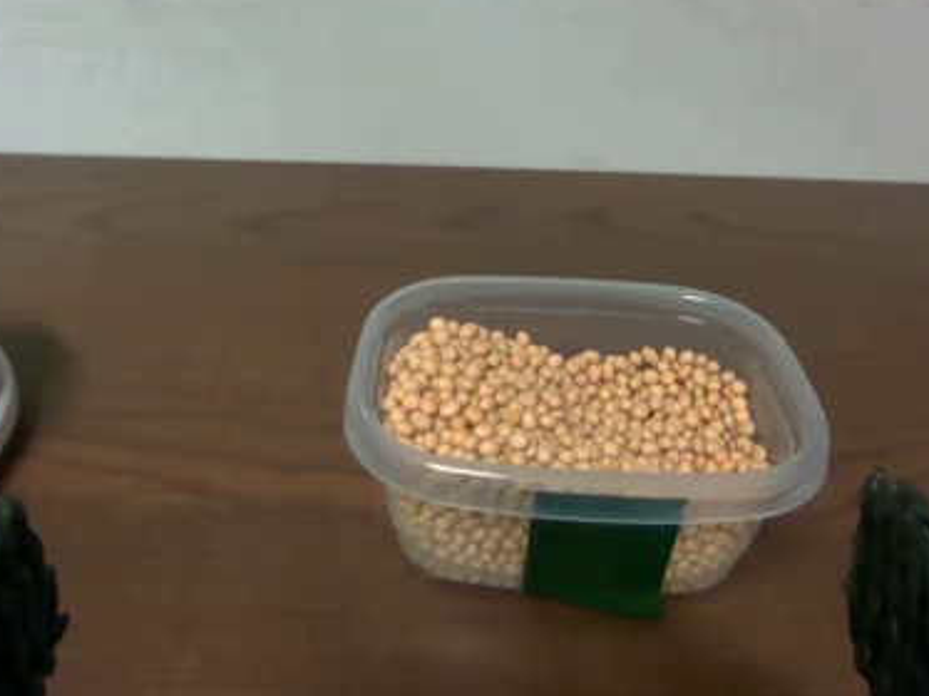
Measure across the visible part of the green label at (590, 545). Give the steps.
True span ≈ 4.9 cm
Edges: (527, 533), (668, 561)
Span in the image = √((668 − 527)² + (561 − 533)²) = 144 px
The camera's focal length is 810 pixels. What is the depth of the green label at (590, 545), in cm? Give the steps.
Distance = focal length × true span / span in the image = 810 × 4.9 / 144 = 27.6 cm
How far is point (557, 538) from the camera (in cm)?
26.3
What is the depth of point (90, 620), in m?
0.283
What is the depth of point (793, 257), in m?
0.518
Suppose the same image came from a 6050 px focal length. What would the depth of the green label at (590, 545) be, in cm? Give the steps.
Distance = focal length × true span / span in the image = 6050 × 4.9 / 144 = 205.9 cm
